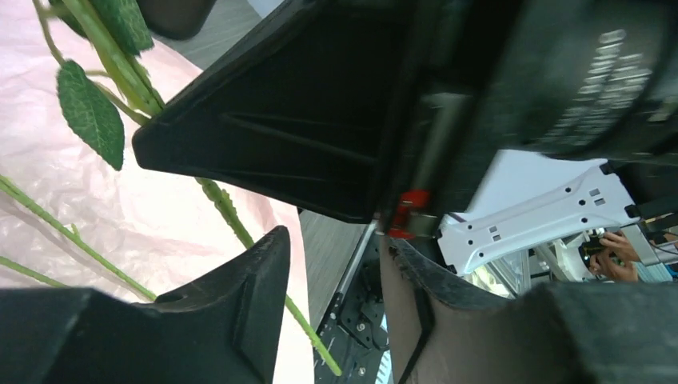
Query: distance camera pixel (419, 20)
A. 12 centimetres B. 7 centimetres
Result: B
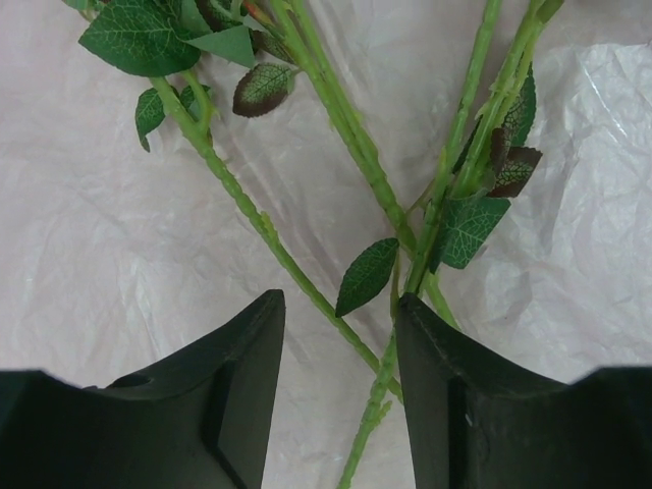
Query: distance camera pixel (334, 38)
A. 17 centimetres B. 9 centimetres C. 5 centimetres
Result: A
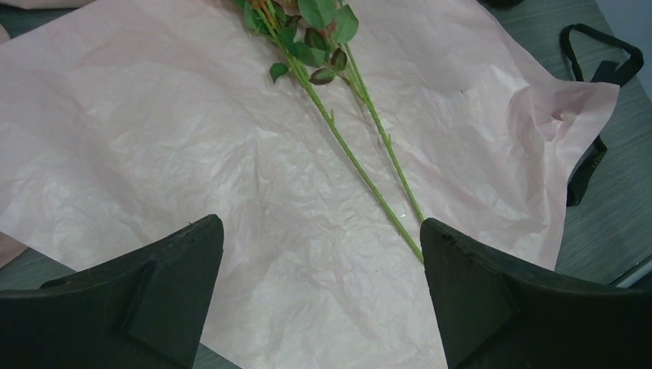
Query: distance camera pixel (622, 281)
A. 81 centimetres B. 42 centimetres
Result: B
